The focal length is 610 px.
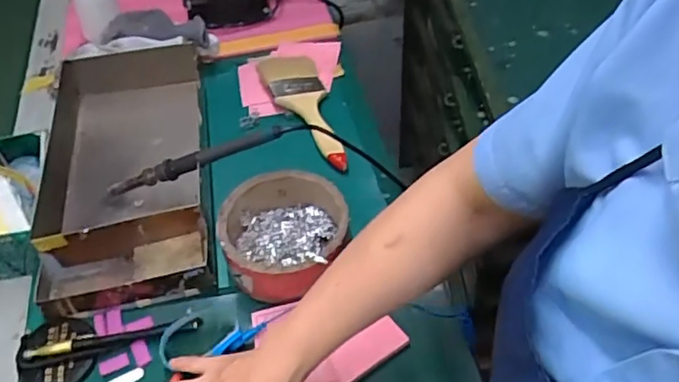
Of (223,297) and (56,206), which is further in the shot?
(56,206)

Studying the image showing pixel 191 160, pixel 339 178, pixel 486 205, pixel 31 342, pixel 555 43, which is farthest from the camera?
pixel 555 43

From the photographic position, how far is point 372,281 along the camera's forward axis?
0.425 m

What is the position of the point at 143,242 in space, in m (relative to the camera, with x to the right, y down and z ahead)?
(-0.188, 0.049, 0.575)

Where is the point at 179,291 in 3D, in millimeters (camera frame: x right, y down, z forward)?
(-150, 94, 565)

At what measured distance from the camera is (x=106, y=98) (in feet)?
2.457

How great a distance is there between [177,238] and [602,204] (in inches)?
15.89

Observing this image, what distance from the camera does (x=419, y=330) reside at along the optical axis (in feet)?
1.813

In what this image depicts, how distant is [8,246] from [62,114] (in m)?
0.266

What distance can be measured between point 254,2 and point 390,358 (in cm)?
55.2

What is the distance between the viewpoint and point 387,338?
0.527 metres

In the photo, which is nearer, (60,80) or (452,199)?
(452,199)

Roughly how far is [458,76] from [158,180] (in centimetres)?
61.1

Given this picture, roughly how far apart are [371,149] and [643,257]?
4.228 ft

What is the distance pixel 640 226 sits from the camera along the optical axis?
25.4 centimetres

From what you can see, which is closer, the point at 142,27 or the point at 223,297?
the point at 223,297

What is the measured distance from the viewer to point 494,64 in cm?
88.0

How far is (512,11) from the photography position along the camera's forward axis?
3.214 ft

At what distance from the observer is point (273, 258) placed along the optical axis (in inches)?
23.09

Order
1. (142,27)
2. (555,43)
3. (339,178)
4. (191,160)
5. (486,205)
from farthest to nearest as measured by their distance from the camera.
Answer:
1. (555,43)
2. (142,27)
3. (339,178)
4. (191,160)
5. (486,205)

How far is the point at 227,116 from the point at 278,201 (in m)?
0.168

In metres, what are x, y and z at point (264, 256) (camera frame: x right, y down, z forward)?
(-0.074, 0.063, 0.589)

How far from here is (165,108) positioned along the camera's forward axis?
2.438 ft
